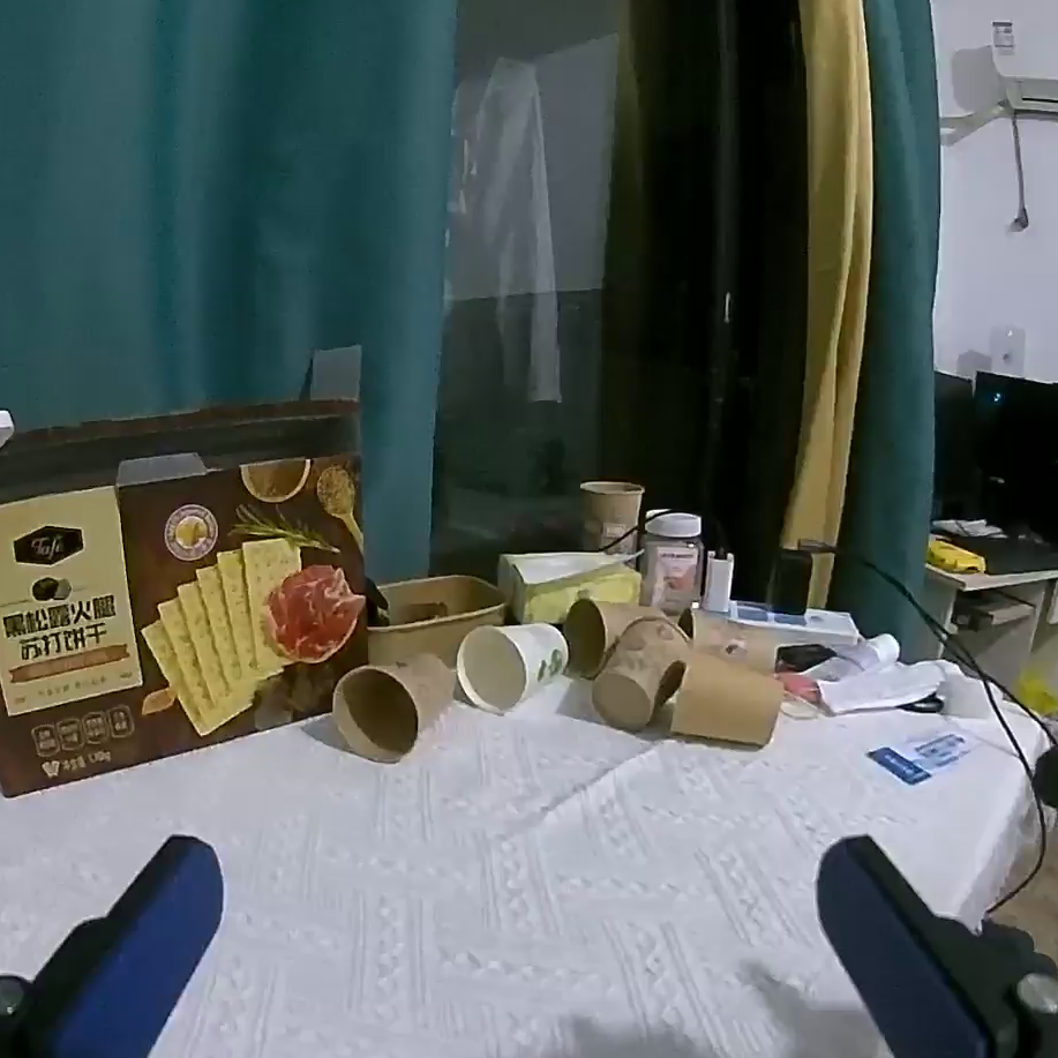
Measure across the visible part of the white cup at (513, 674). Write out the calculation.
Physical span ≈ 6.7 cm
Endpoints: (510, 626), (515, 705)
Span in pixels = sqrt((515 - 510)^2 + (705 - 626)^2) = 79 px
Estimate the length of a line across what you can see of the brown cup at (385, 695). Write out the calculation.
Physical span ≈ 7.3 cm
Endpoints: (354, 670), (426, 728)
Span in pixels = sqrt((426 - 354)^2 + (728 - 670)^2) = 92 px
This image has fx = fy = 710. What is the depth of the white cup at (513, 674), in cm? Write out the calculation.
Depth = focal length * physical span / span in pixels = 710 * 6.7 / 79 = 60.2 cm
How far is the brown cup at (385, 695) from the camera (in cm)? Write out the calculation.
Depth = focal length * physical span / span in pixels = 710 * 7.3 / 92 = 56.3 cm
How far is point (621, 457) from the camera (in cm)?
142.8
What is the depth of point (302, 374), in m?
0.609
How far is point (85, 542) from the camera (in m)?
0.425
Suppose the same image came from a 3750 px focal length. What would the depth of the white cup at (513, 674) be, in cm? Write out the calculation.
Depth = focal length * physical span / span in pixels = 3750 * 6.7 / 79 = 318.0 cm
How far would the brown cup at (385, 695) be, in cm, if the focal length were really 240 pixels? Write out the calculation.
Depth = focal length * physical span / span in pixels = 240 * 7.3 / 92 = 19.0 cm
